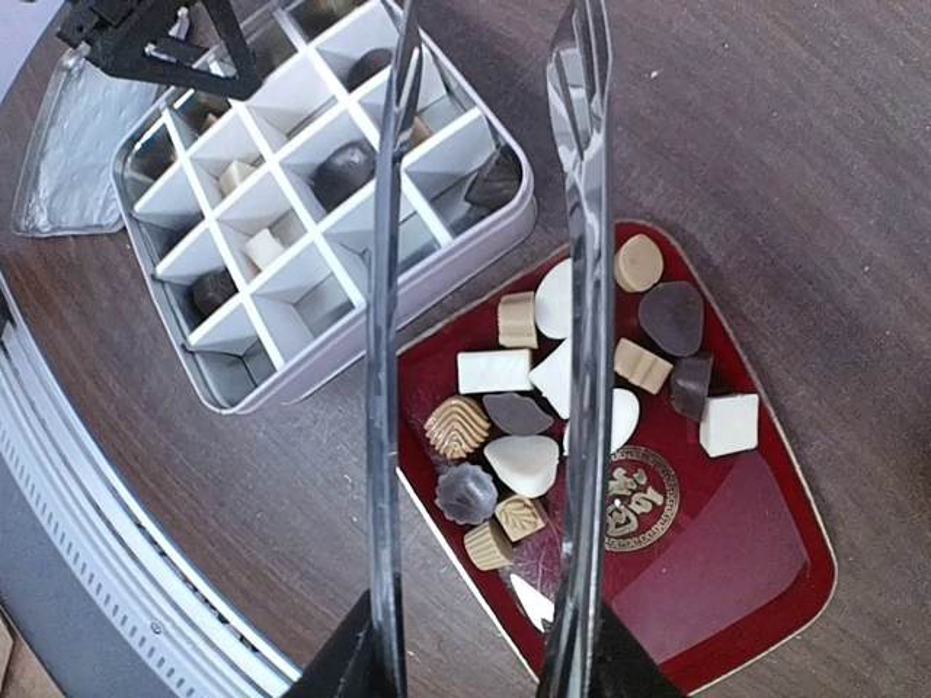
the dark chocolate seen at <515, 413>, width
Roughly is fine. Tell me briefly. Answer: Best guess: 2 centimetres.
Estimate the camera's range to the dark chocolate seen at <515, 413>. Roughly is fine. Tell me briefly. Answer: Roughly 22 centimetres.
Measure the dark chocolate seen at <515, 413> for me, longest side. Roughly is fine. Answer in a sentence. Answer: That's around 3 centimetres.
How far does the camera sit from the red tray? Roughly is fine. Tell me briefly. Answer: About 22 centimetres.
